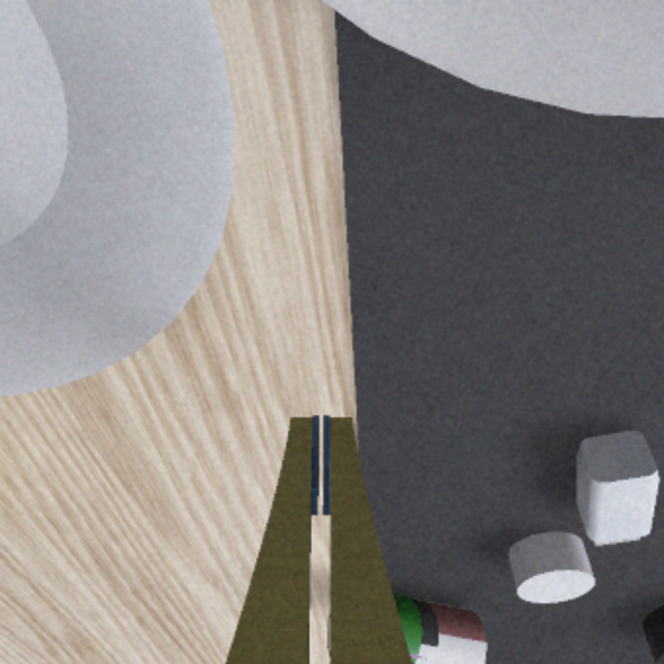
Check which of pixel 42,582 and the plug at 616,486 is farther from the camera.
pixel 42,582

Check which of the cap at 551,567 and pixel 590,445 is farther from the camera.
the cap at 551,567

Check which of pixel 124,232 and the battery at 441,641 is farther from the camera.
the battery at 441,641

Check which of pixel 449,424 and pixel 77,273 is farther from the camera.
pixel 449,424

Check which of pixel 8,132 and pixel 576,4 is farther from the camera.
pixel 8,132

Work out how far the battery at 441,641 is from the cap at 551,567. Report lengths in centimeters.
about 6.1 cm

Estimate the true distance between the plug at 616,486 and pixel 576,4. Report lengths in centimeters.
about 14.1 cm

